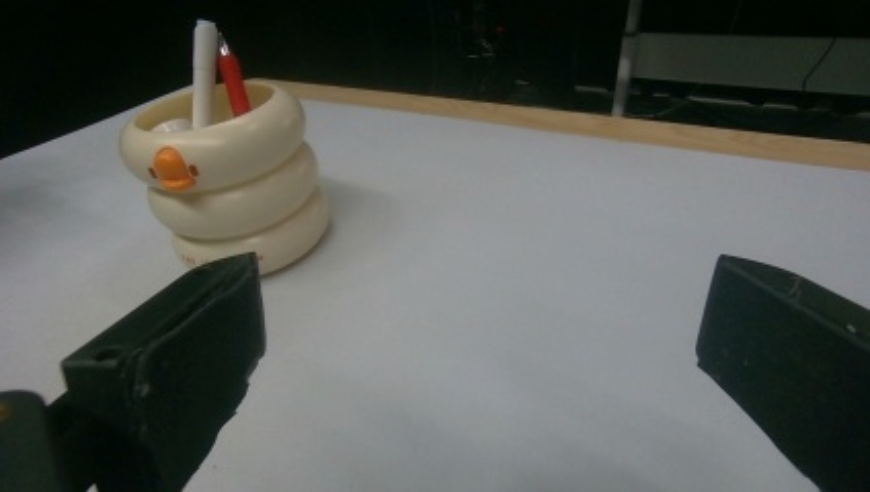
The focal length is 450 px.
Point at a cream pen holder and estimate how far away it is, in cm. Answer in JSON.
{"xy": [228, 173], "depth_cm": 23.3}
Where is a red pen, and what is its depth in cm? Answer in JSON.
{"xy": [228, 62], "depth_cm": 26.6}
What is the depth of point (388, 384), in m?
0.21
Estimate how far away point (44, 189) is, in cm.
41.7
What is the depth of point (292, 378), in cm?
22.1
